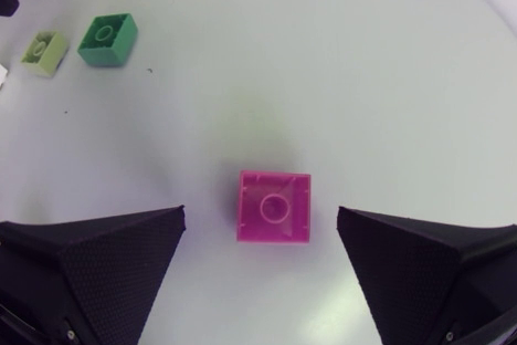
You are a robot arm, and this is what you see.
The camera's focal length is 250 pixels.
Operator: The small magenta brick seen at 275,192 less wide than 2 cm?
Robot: no
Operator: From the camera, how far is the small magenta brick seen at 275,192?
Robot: approx. 11.3 cm
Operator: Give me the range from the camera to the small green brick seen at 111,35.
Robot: approx. 12.8 cm
